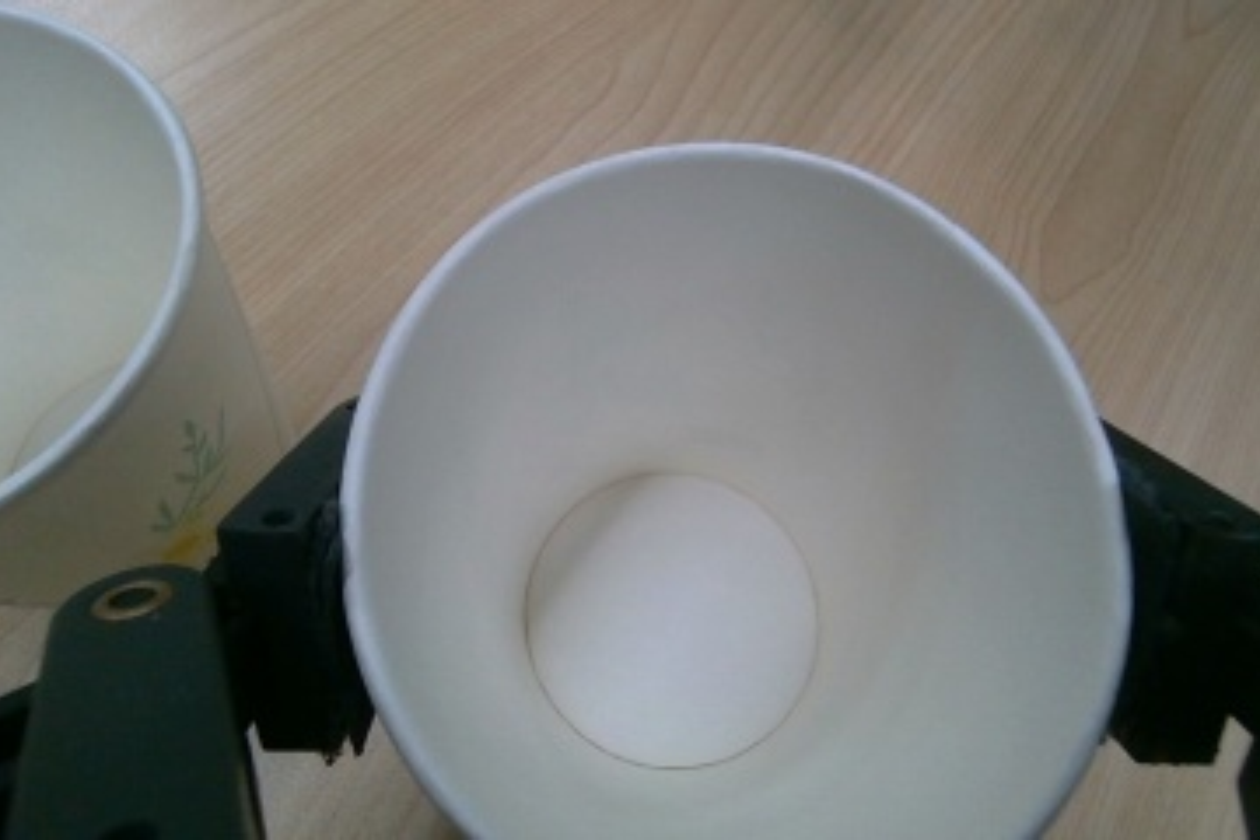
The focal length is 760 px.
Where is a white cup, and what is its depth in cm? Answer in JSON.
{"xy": [740, 586], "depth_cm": 12.8}
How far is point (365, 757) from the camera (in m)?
0.136
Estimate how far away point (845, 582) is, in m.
0.112
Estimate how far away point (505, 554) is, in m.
0.110
